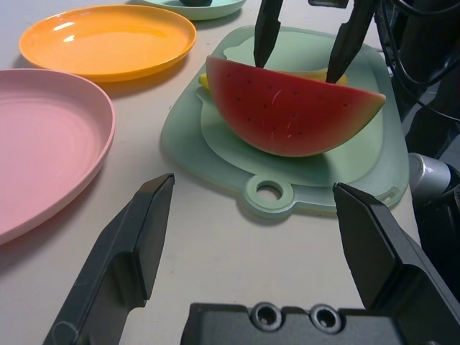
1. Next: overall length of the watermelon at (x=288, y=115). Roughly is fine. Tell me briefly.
Looks like 12 cm.
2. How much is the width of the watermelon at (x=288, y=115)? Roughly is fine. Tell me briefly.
6 cm
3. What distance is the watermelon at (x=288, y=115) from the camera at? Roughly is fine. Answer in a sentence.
I'd say 21 cm.
